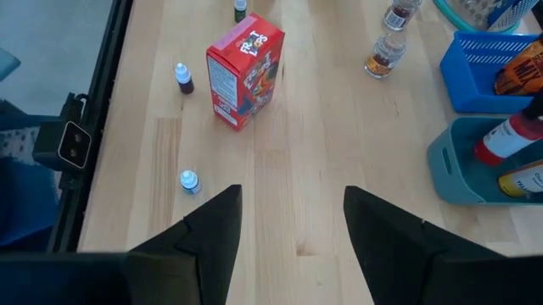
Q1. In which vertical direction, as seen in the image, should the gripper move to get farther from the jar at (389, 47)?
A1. Down

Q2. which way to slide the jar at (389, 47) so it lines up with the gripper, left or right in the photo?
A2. Left

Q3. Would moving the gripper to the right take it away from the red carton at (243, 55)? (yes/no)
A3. Yes

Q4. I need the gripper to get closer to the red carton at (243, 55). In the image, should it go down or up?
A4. Up

